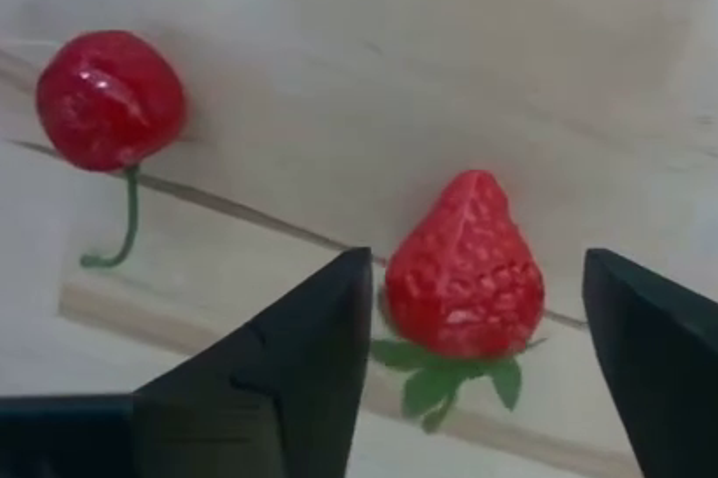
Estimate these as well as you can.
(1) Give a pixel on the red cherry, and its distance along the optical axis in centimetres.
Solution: [111, 98], 9.9 cm
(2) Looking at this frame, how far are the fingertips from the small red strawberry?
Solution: Looks like 0.9 cm.
